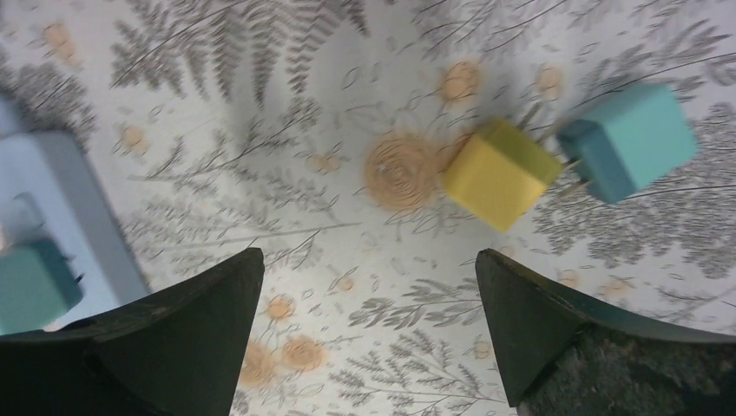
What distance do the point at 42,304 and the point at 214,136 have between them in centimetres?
12.2

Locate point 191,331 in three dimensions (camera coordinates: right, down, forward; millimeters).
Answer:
(-44, 29, 91)

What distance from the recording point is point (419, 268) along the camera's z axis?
0.745ft

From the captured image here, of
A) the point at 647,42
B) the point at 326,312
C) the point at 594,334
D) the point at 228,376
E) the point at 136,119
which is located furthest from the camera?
the point at 326,312

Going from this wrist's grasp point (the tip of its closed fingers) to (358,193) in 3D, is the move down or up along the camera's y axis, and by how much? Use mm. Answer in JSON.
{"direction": "up", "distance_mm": 29}

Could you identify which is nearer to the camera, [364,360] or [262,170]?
[262,170]

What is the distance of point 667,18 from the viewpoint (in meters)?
0.176

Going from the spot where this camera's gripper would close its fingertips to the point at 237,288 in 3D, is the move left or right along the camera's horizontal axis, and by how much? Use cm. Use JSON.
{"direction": "left", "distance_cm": 4.3}

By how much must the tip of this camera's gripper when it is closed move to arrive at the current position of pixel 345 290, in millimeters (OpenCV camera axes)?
(-15, 31, 86)

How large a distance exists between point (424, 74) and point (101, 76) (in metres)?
0.173

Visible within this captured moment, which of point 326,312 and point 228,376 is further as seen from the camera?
point 326,312

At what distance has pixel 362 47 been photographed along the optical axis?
18.8 cm

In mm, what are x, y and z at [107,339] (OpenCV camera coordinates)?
(-45, 22, 63)

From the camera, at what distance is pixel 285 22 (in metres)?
0.187

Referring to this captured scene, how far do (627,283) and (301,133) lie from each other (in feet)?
0.693

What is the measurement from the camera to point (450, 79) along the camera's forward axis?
191 millimetres

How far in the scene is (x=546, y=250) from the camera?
219 mm

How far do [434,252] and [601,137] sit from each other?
10.4cm

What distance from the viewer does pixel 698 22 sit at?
0.176 m

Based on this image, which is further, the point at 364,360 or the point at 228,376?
the point at 364,360

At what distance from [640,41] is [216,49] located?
0.692 ft

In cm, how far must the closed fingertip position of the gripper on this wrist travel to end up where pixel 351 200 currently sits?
7.2

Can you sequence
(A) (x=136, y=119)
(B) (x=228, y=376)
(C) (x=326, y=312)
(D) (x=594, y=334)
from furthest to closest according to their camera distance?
(C) (x=326, y=312), (A) (x=136, y=119), (B) (x=228, y=376), (D) (x=594, y=334)

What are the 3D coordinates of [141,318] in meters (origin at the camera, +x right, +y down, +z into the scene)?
(-0.049, 0.023, 0.079)

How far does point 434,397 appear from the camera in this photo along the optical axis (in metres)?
0.260

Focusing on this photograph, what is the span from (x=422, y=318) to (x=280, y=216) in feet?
0.358

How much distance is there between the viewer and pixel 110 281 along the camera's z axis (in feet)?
0.704
